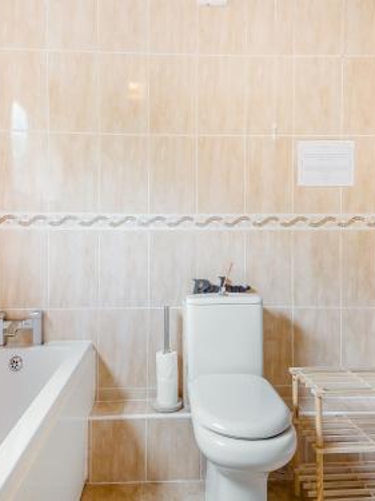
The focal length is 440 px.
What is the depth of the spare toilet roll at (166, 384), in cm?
199.8
